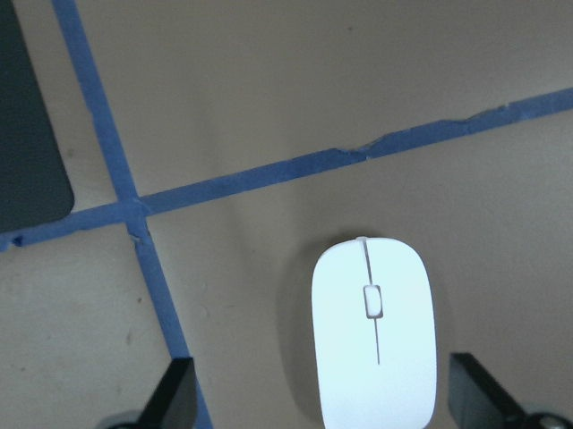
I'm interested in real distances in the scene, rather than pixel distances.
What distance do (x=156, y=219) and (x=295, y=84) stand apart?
0.304 ft

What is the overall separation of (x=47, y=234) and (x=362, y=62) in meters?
0.17

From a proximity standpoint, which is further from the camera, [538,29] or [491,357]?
[491,357]

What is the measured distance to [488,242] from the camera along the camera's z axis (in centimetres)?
21.2

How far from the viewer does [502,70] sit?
19.5cm

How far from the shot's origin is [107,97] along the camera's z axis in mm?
191

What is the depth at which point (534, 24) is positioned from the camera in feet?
0.63

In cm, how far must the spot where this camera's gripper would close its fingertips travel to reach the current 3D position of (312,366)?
6.8

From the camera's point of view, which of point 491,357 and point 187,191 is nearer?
point 187,191

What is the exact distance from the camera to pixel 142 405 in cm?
22.5

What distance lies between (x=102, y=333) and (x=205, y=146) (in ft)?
0.36

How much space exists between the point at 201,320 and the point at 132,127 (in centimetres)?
10.2

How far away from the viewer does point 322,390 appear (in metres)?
0.20

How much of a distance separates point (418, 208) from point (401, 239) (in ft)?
0.06

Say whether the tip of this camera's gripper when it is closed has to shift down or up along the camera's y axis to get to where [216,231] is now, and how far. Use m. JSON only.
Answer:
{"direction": "up", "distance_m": 0.049}

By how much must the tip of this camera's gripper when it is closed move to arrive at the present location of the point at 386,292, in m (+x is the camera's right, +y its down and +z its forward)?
(0.034, -0.021, 0.033)

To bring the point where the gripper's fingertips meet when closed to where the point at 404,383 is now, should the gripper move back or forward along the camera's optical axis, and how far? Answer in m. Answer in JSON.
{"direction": "forward", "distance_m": 0.041}

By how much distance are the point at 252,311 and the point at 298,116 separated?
0.10 metres

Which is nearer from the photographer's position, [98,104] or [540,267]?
[98,104]

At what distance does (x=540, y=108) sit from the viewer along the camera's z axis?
199 millimetres

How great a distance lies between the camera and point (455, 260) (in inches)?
8.40

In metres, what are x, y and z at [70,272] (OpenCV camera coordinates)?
(-0.109, 0.029, 0.207)

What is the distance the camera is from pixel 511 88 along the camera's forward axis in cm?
19.6

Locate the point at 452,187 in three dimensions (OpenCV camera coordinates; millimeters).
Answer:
(81, -13, 205)

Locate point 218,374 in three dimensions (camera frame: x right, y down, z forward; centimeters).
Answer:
(-3.8, 8.5, 22.2)
